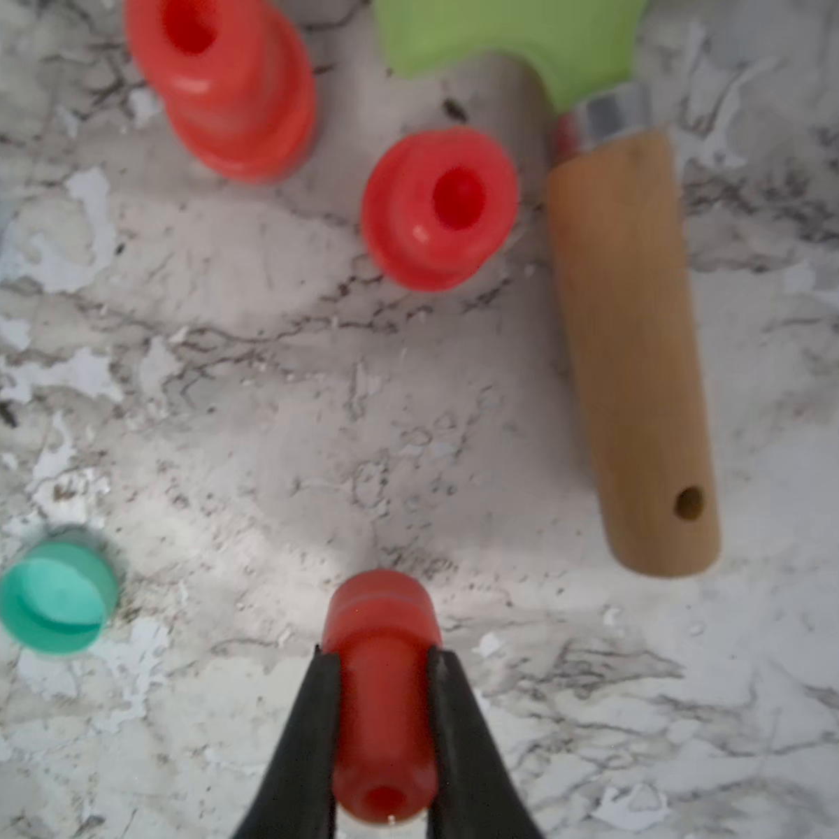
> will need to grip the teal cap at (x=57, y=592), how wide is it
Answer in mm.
29 mm
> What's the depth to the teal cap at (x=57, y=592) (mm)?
118 mm
